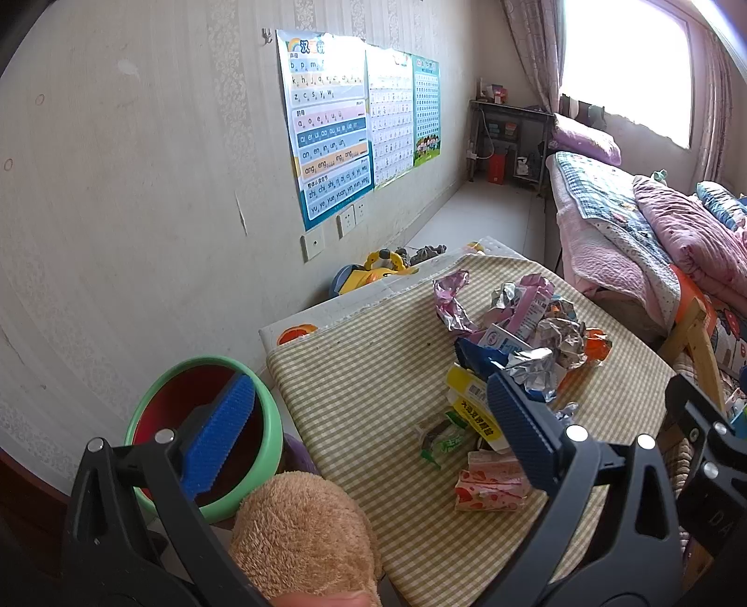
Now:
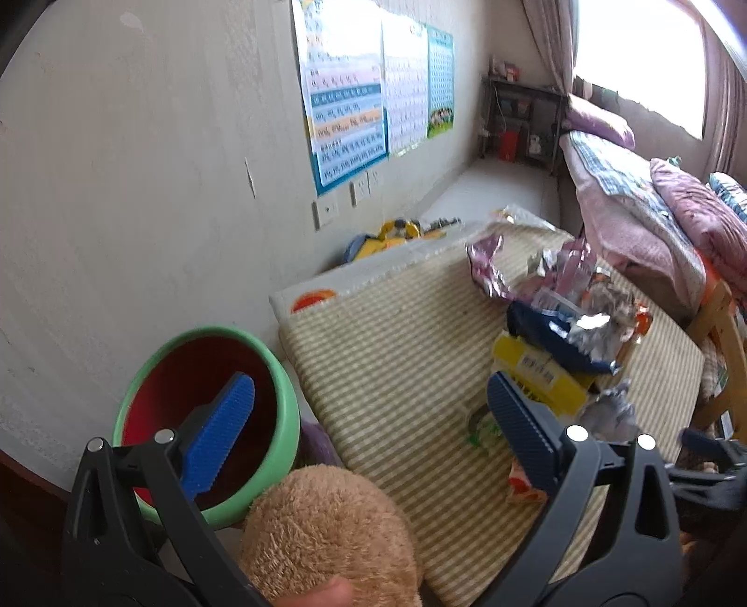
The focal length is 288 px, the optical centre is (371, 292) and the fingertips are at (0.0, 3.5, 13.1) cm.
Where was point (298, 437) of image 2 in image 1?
[281, 448]
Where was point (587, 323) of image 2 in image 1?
[529, 355]
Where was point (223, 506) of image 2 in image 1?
[218, 503]
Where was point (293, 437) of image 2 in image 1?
[277, 447]
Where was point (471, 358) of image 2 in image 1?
[430, 385]
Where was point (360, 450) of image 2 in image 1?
[331, 461]
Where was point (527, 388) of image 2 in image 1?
[475, 412]
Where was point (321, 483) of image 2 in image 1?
[295, 483]
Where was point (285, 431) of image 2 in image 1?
[270, 442]
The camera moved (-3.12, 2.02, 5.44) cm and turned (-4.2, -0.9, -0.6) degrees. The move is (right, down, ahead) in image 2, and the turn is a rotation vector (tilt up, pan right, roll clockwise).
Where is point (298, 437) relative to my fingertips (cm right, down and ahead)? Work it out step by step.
In image 1: (281, 448)
Lens distortion: too large to triangulate
Depth ≈ 23.7 cm
Right of the camera ≈ -6.8 cm
Down from the camera ≈ 13.5 cm
Offset = (right, down, depth) − fingertips = (-6.8, 13.5, 23.7) − (0.0, 3.5, 13.1) = (-6.8, 10.0, 10.6) cm
Is that point where the fingertips would close? no
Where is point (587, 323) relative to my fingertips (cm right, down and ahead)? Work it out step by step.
In image 1: (529, 355)
Lens distortion: too large to triangulate
Depth ≈ 19.6 cm
Right of the camera ≈ 18.6 cm
Down from the camera ≈ 2.7 cm
Offset = (right, down, depth) − fingertips = (18.6, 2.7, 19.6) − (0.0, 3.5, 13.1) = (18.6, -0.8, 6.5) cm
Is that point where the fingertips would close? no
